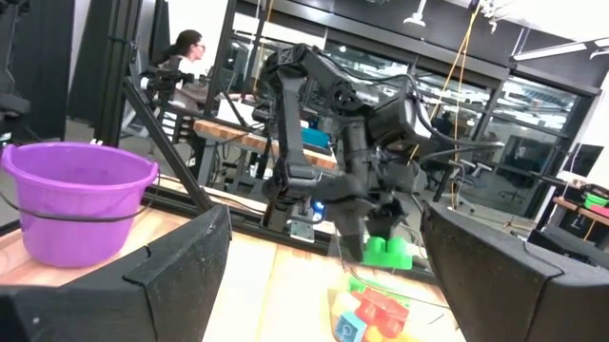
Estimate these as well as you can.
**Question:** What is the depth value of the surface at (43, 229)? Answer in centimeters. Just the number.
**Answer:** 35.8

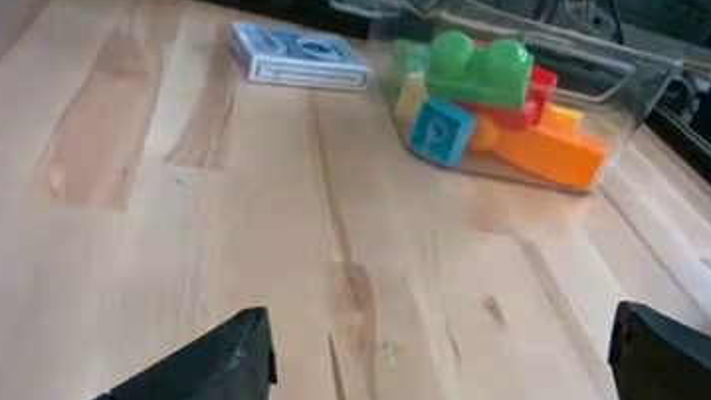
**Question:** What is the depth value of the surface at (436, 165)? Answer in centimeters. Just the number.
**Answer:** 42.3

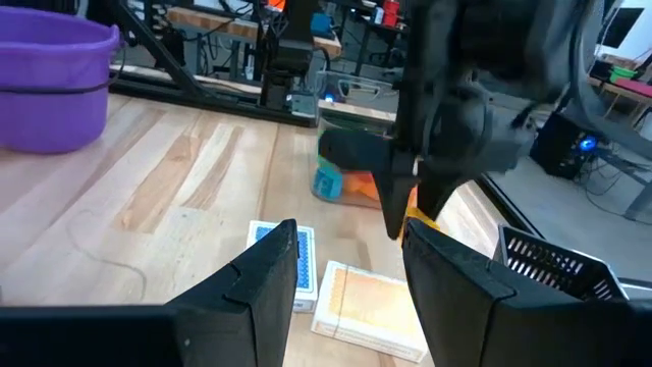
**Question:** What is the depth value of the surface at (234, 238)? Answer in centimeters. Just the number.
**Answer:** 34.0

